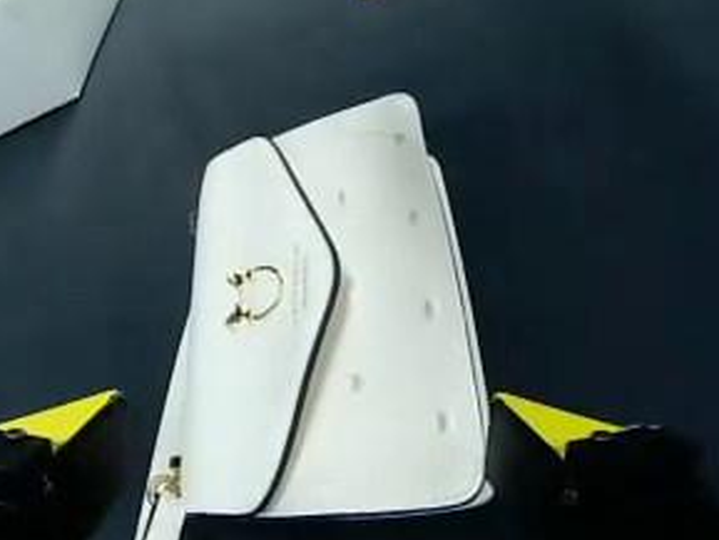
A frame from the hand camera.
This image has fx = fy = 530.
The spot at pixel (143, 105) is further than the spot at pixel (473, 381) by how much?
approximately 24.1 cm
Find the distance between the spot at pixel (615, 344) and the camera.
approximately 24.3 cm
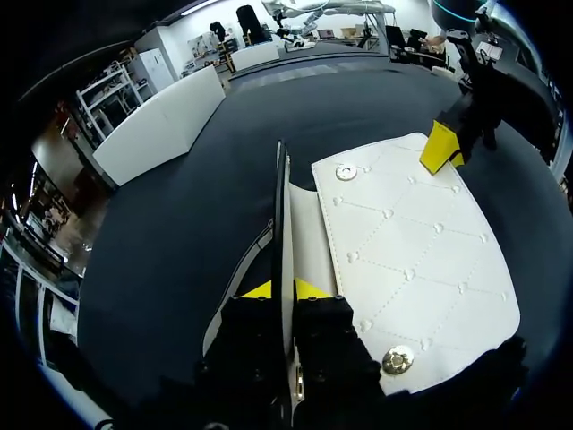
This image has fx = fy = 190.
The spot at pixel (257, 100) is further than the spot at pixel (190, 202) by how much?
approximately 20.8 cm
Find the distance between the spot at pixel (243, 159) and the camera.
approximately 29.7 cm
